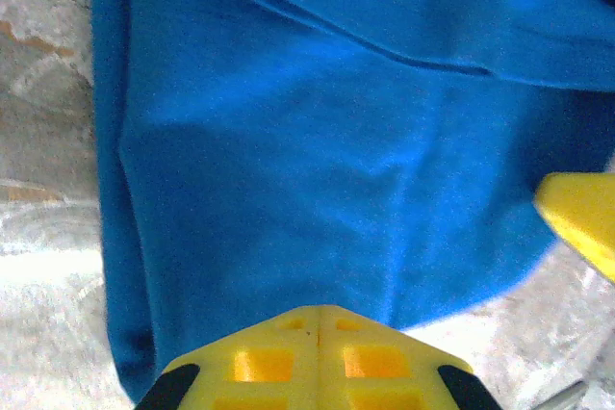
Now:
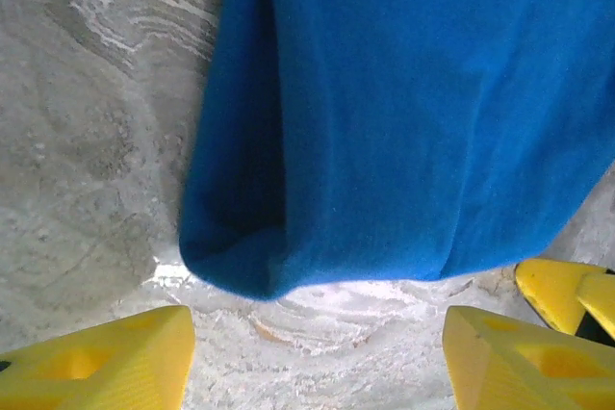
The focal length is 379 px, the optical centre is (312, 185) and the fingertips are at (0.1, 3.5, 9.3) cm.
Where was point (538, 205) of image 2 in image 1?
[494, 254]
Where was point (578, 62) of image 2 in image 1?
[521, 116]
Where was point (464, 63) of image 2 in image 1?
[373, 168]
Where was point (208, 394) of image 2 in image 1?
out of view
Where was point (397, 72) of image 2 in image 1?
[287, 201]
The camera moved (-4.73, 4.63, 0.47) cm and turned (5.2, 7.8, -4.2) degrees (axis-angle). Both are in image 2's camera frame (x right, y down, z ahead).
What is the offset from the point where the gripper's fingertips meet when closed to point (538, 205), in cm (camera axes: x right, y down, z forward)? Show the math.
Match in image 1: (494, 254)
Lens distortion: small
With the camera's turn undone = (494, 254) rotated by (-5.2, -7.8, 4.2) degrees = (431, 297)
Parallax in x = 431 − 538 = -107 px
Pixels from centre = 431 − 312 = 119 px
Depth = (focal length × move right − pixels from centre × move ahead) ÷ parallax = (379 × (-4.73) − 119 × 0.47) ÷ (-107) = (-1792.67 − 55.93) ÷ (-107) = -1848.6 ÷ (-107) = 17.3 cm
Right of the camera = (x − centre x) × depth ÷ focal length = (538 − 312) × 17.3 ÷ 379 = 10.3 cm
Down from the camera = (y − centre y) × depth ÷ focal length = (205 − 185) × 17.3 ÷ 379 = 0.9 cm
From the fingertips = (right, down, depth) − fingertips = (10.3, 0.9, 17.3) − (0.1, 3.5, 9.3) = (10.2, -2.6, 8.0) cm
If I closed now, would that point be between the fingertips? no
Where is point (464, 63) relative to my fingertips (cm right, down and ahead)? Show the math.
Match in image 1: (373, 168)
Lens distortion: small
With the camera's turn undone = (373, 168) rotated by (-5.2, -7.8, 4.2) degrees = (321, 205)
Parallax in x = 321 − 464 = -143 px
Pixels from centre = 321 − 312 = 9 px
Depth = (focal length × move right − pixels from centre × move ahead) ÷ parallax = (379 × (-4.73) − 9 × 0.47) ÷ (-143) = (-1792.67 − 4.23) ÷ (-143) = -1796.9 ÷ (-143) = 12.6 cm
Right of the camera = (x − centre x) × depth ÷ focal length = (464 − 312) × 12.6 ÷ 379 = 5.1 cm
Down from the camera = (y − centre y) × depth ÷ focal length = (63 − 185) × 12.6 ÷ 379 = -4.1 cm
From the fingertips = (right, down, depth) − fingertips = (5.1, -4.1, 12.6) − (0.1, 3.5, 9.3) = (5.0, -7.6, 3.3) cm
If I closed now, would that point be between the fingertips? no
